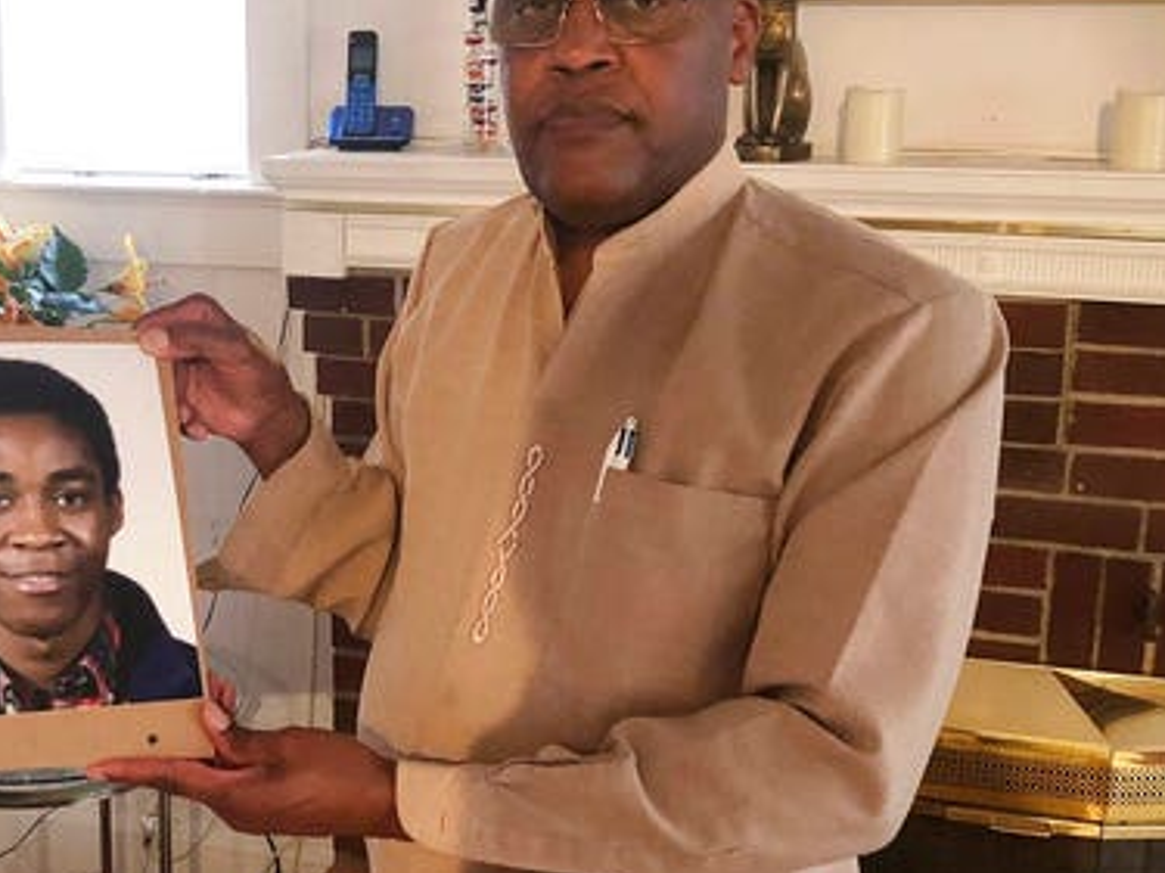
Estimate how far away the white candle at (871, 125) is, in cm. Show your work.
Endpoints: (870, 86), (870, 164)
Real size ≈ 9.7 cm
Size in pixels = 164 - 86 = 78 px
Focal length ≈ 1630 px
Distance from the camera = focal length · real size / size in pixels = 1630 · 9.7 / 78 = 202.7 cm
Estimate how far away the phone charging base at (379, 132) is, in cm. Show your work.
Endpoints: (327, 128), (415, 128)
Real size ≈ 12.1 cm
Size in pixels = 415 - 327 = 88 px
Distance from the camera = focal length · real size / size in pixels = 1630 · 12.1 / 88 = 224.1 cm
